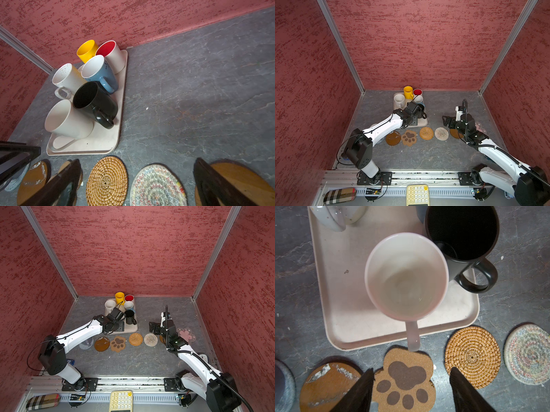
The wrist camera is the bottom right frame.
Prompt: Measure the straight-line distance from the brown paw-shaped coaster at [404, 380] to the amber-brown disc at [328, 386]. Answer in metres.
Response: It's about 0.128 metres.

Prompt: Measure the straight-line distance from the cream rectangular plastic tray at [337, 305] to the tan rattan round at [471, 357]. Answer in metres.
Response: It's about 0.260 metres.

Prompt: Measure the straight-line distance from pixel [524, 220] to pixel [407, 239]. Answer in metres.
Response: It's about 0.282 metres.

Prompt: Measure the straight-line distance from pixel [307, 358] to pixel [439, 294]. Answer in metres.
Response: It's about 0.247 metres.

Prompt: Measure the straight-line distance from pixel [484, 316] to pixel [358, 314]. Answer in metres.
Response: It's about 0.237 metres.

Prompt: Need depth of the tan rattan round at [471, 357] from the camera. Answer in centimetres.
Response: 21.8 centimetres from the camera.

